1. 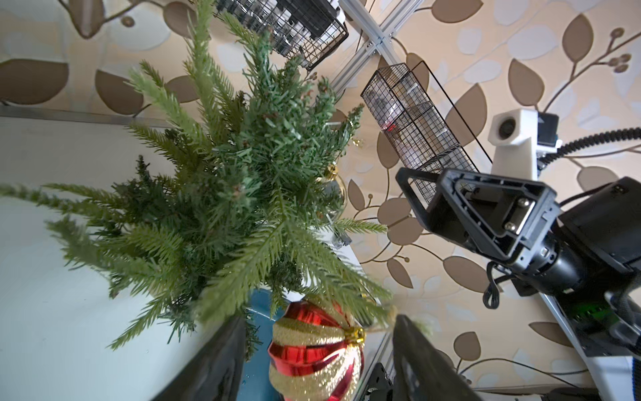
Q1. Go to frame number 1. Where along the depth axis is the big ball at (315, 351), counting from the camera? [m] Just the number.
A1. 0.147

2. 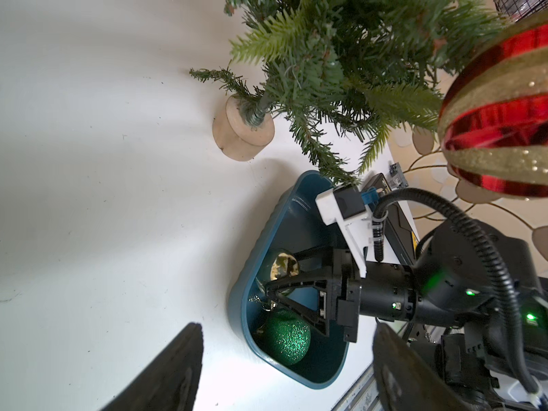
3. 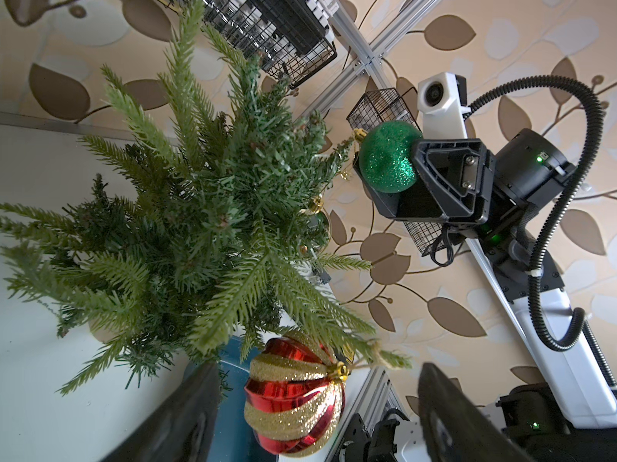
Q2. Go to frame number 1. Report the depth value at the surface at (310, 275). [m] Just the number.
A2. 0.134

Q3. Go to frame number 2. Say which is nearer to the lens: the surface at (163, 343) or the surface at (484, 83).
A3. surface at (484, 83)

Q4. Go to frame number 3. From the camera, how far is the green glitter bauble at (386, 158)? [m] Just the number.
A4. 0.223

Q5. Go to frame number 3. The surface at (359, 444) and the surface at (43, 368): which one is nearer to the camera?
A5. surface at (43, 368)

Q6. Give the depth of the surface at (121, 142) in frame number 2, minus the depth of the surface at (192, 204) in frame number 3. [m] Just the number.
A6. 0.101

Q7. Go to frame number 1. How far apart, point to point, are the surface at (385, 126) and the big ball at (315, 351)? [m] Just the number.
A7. 0.520

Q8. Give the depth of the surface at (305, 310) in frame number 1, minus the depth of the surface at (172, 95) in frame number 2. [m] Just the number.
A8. -0.151

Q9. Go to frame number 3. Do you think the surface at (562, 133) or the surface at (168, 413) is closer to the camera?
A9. surface at (168, 413)

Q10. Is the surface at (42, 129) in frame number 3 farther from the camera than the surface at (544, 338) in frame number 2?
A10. yep

